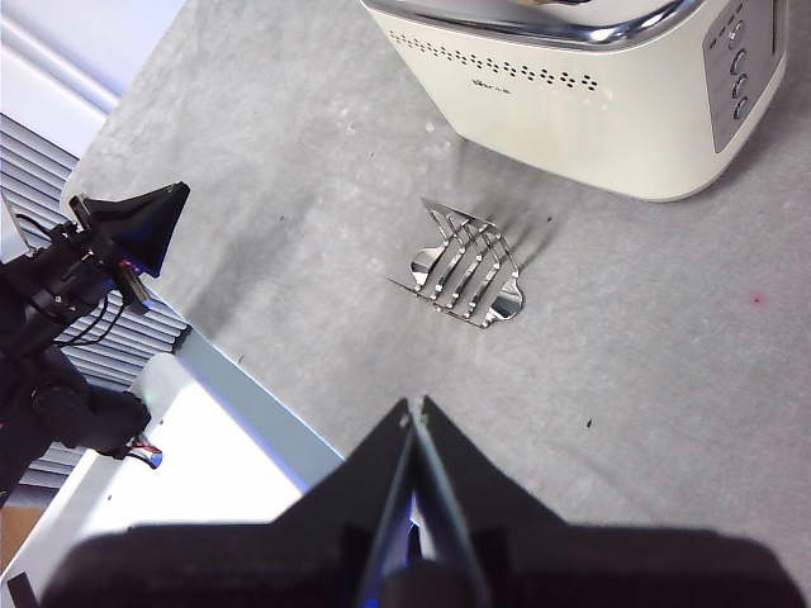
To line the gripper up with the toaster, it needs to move 12.0 cm right.
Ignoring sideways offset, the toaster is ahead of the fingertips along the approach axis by 22.8 cm.
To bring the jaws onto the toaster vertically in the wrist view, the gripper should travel 6.3 cm up.
